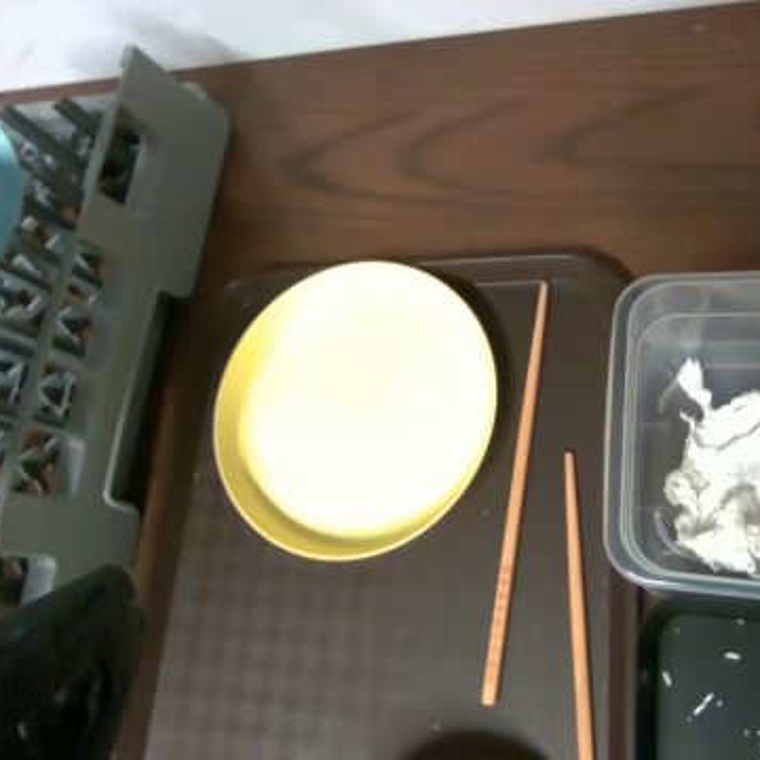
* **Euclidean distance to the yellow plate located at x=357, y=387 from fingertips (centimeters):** 35.0
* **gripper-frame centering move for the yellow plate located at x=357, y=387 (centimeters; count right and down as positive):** [-7.4, 11.6]
